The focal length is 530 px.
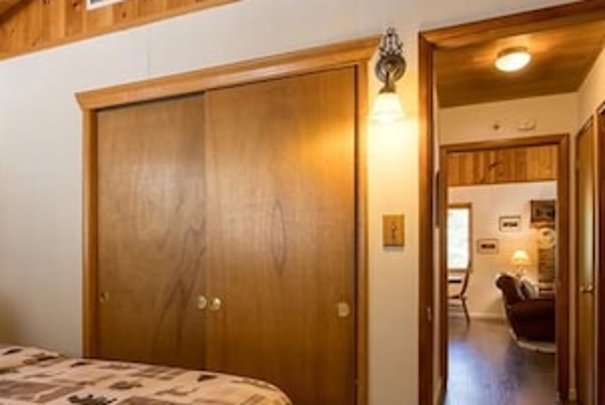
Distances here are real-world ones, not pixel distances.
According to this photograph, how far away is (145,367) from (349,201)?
1175 mm

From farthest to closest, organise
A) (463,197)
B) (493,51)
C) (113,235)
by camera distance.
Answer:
(463,197), (493,51), (113,235)

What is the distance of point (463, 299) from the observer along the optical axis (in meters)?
9.69

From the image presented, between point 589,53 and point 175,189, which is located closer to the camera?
point 175,189

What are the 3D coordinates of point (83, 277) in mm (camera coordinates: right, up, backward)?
(-1331, -453, -2976)

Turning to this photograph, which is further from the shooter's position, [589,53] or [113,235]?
[589,53]

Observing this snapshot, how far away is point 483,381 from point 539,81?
8.54 feet

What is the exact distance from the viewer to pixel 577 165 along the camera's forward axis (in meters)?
4.69

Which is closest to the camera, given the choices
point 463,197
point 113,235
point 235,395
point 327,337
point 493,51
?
point 235,395

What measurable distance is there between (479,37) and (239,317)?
64.8 inches

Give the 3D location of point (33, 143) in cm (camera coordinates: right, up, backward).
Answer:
(-172, 37, -317)

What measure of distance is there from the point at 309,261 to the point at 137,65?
1493 mm

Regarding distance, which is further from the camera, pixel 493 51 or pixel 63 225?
pixel 493 51

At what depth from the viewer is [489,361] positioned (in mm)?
5892

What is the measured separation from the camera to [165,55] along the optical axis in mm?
2891

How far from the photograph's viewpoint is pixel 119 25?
301cm

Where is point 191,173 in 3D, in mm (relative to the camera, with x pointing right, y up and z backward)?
(-623, 151, -2836)

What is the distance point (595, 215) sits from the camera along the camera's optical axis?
3.78m

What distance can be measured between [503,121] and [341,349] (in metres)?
3.50

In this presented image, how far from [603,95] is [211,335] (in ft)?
9.79

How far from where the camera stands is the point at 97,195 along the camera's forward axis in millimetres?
3011

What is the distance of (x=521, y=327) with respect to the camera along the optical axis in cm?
723

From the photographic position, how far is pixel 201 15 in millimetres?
2854
